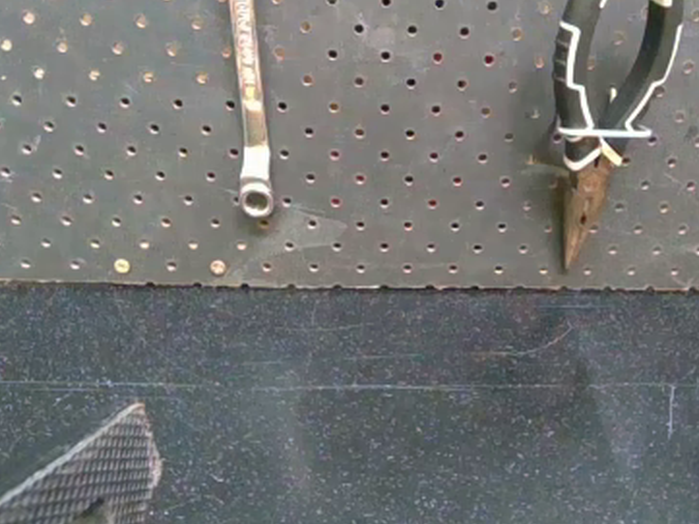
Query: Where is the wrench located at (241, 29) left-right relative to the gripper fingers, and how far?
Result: Left: 11.0 centimetres.
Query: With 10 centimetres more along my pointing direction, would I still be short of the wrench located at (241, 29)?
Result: Yep.
